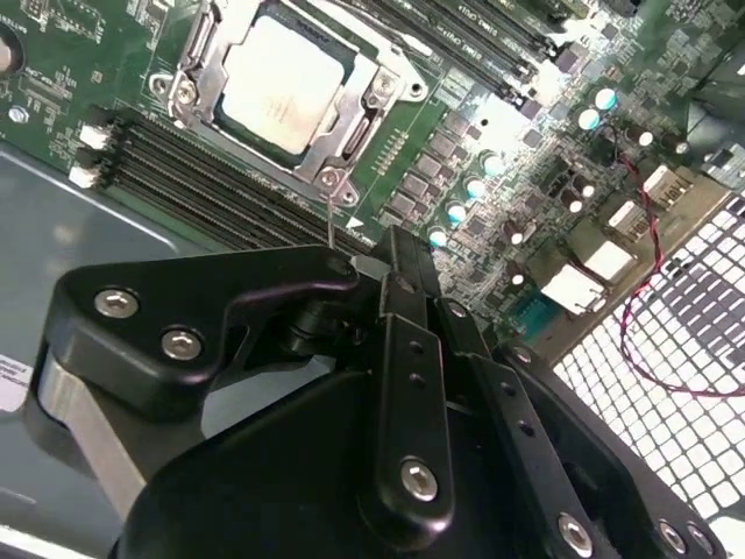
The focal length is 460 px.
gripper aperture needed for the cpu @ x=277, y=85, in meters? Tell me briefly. About 0.045 meters across.
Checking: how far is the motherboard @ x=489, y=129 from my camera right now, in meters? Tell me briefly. Around 0.200 meters.
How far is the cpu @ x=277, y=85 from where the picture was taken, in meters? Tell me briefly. Roughly 0.189 meters from the viewpoint.
